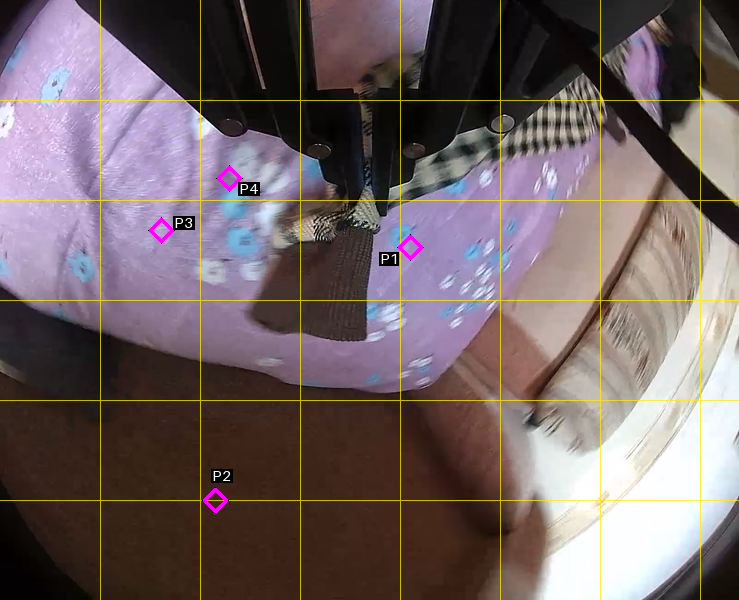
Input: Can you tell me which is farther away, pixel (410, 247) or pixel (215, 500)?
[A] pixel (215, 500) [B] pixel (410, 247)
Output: B
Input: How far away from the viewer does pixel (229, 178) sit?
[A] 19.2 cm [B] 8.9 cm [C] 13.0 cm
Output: C
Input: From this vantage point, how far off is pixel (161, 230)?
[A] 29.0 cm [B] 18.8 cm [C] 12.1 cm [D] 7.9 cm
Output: C
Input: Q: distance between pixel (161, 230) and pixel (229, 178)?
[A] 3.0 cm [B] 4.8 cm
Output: B
